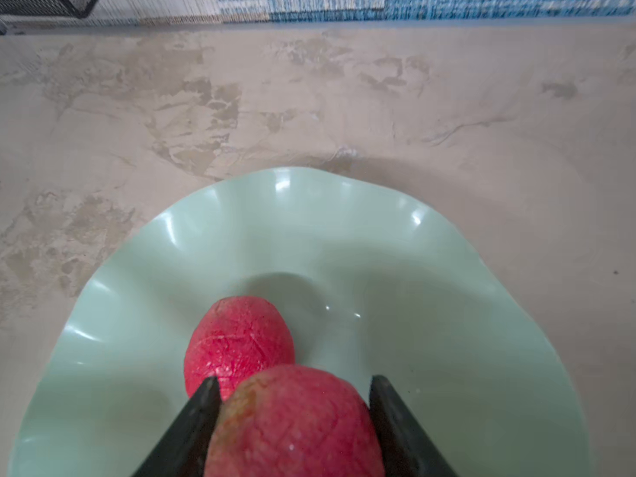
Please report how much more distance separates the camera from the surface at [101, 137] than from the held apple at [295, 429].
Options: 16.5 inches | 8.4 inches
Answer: 8.4 inches
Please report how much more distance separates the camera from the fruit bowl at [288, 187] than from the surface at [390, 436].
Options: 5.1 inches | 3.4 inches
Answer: 3.4 inches
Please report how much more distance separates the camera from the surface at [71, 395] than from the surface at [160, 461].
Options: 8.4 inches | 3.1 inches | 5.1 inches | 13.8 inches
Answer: 3.1 inches
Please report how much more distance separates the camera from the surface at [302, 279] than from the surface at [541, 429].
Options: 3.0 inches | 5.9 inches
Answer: 3.0 inches
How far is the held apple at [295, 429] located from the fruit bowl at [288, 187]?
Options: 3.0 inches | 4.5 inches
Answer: 4.5 inches
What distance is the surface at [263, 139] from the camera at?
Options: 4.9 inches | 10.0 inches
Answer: 10.0 inches
